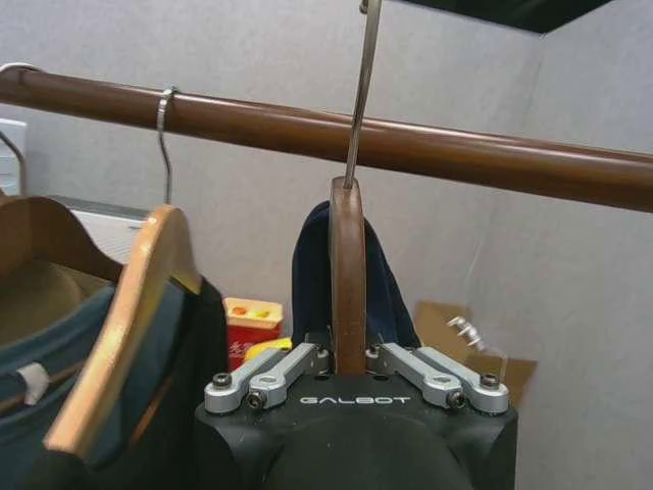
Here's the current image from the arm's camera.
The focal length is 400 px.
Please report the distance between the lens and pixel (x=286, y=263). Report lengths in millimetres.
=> Maybe 2093 millimetres.
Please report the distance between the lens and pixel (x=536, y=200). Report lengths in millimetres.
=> Maybe 1837 millimetres.
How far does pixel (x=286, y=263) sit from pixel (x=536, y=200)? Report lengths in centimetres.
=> I get 123.5 centimetres.
